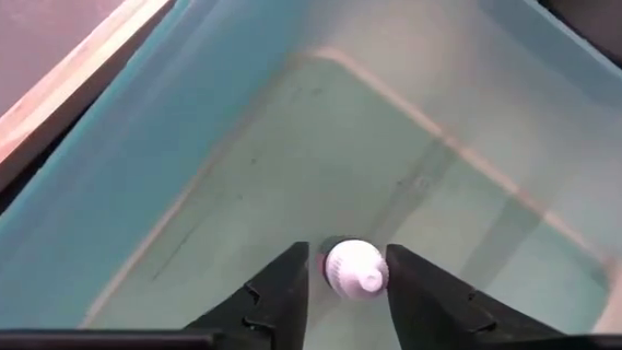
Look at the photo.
For a person standing where the camera is and facing the same way, which hand, right or left, is farther from the teal bin @ x=189, y=176? right
Would lifting the teal bin @ x=189, y=176 straight up in the picture leave it on the right side of the image? no
